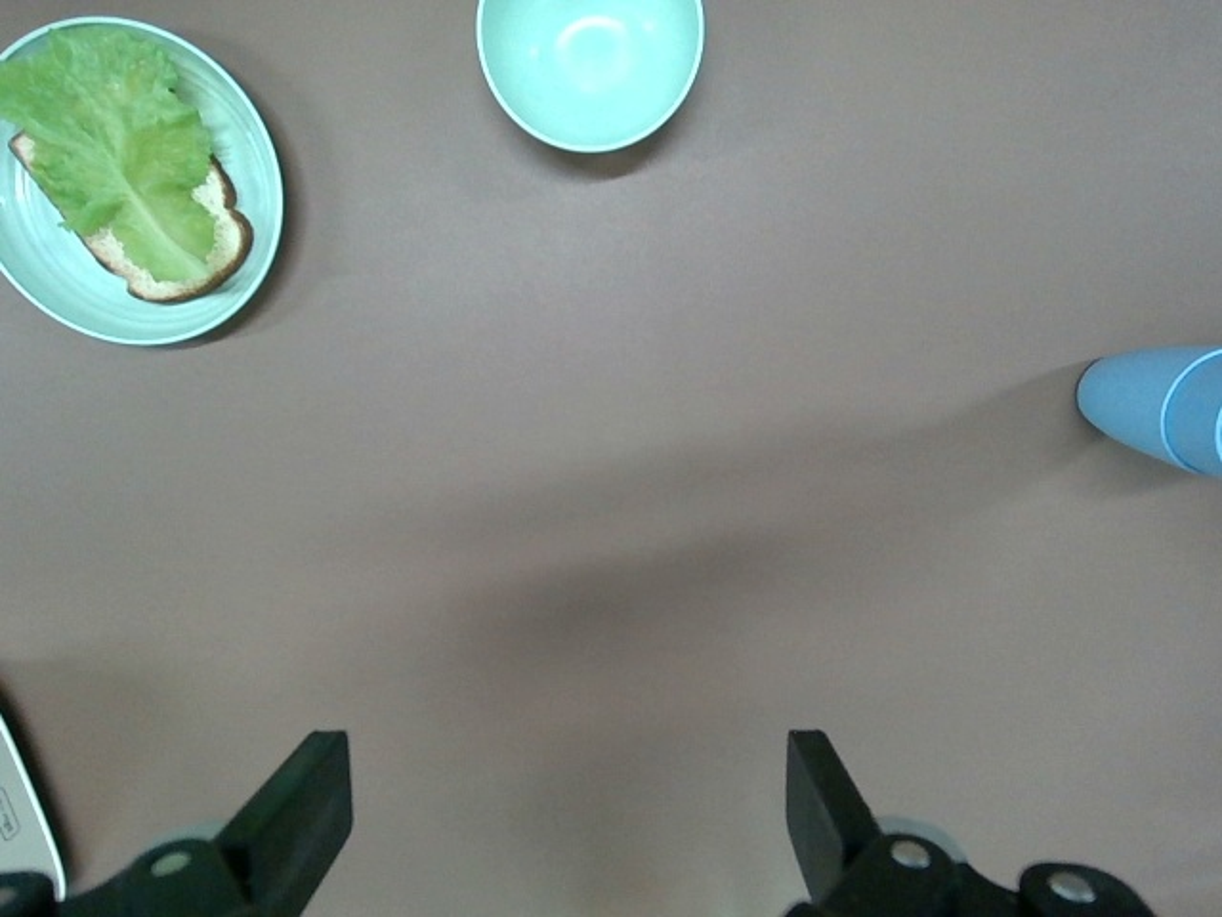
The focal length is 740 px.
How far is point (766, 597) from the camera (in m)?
0.569
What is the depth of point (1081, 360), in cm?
53.8
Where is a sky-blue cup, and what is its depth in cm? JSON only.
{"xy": [1131, 396], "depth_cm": 47.6}
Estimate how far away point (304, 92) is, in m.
0.490
